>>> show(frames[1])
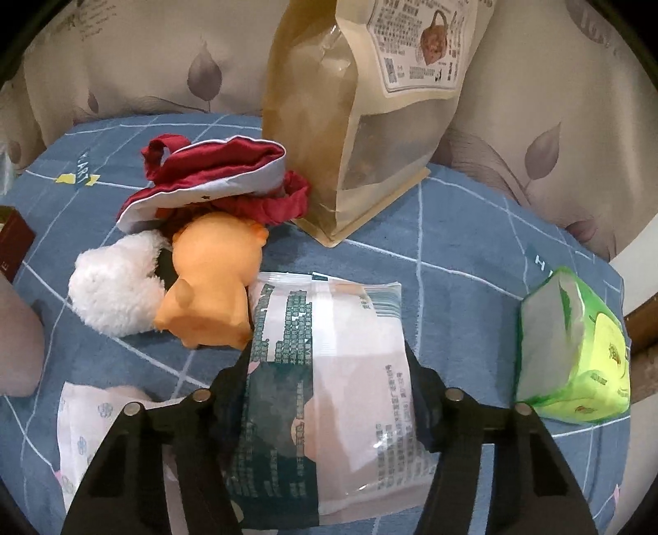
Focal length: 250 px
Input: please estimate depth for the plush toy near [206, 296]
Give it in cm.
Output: 9.7 cm.
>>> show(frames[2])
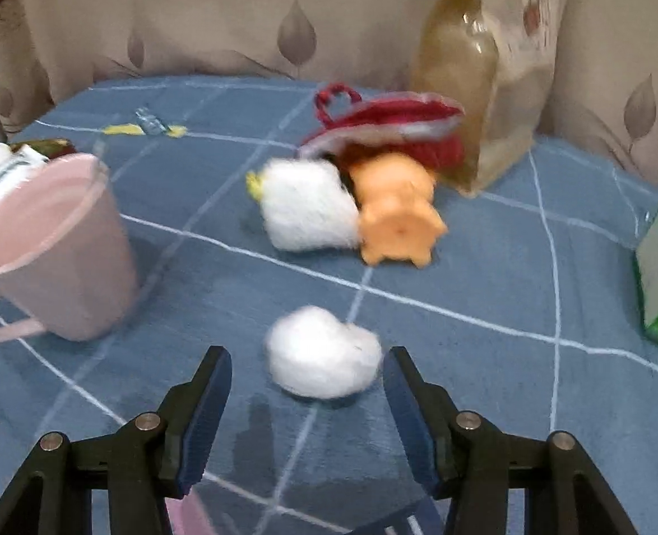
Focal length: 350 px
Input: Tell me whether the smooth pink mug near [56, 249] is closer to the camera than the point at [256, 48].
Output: Yes.
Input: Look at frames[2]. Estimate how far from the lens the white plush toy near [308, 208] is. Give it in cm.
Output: 18.2 cm.
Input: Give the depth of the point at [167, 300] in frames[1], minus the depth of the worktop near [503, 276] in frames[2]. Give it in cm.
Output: -10.5 cm.
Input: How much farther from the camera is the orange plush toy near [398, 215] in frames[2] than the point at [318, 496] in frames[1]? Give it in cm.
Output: 11.9 cm.
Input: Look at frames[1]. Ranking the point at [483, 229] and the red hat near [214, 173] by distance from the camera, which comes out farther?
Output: The point at [483, 229].
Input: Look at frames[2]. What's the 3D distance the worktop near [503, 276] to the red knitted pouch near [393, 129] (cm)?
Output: 11.5 cm.
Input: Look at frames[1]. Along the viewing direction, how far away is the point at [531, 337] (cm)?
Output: 13.8 cm.
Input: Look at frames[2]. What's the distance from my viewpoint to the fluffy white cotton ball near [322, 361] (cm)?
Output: 13.2 cm.
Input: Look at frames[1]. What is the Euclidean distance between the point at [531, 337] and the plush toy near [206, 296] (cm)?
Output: 20.7 cm.
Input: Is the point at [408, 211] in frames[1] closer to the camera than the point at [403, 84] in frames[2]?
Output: Yes.
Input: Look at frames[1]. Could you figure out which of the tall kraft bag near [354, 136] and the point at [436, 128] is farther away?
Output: The point at [436, 128].
